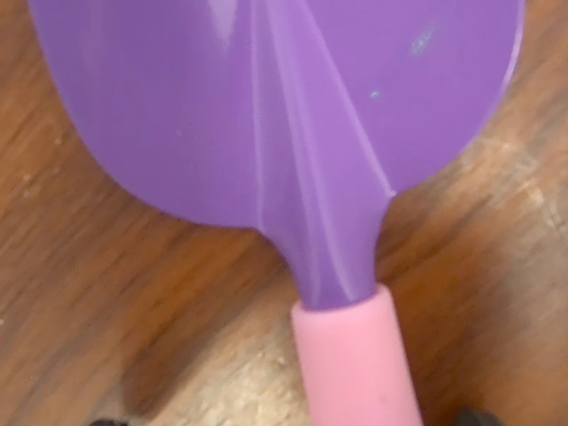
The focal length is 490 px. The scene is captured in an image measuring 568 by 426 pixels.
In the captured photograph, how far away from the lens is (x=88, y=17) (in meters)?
0.084

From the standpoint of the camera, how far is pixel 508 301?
94mm

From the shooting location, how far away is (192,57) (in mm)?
84

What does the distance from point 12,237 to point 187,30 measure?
5.3 centimetres

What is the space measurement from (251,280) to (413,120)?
41 millimetres

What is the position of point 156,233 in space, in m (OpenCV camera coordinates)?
(-0.025, 0.003, 0.095)

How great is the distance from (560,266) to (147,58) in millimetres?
82

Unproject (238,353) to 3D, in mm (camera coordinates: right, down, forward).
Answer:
(-9, 26, 101)

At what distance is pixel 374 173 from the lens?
88 mm

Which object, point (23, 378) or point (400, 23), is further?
point (23, 378)

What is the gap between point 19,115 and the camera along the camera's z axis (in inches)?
3.58

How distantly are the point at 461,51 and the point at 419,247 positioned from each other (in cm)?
3.3

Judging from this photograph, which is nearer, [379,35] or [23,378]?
[379,35]

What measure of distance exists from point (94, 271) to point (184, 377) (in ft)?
0.088

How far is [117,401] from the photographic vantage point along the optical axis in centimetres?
10.6

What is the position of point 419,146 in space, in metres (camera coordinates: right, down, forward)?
(0.024, -0.011, 0.087)

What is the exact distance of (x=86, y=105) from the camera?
0.289 feet

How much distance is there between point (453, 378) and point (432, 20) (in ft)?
0.205

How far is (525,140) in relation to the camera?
0.086 meters

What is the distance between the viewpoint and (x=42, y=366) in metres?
0.105
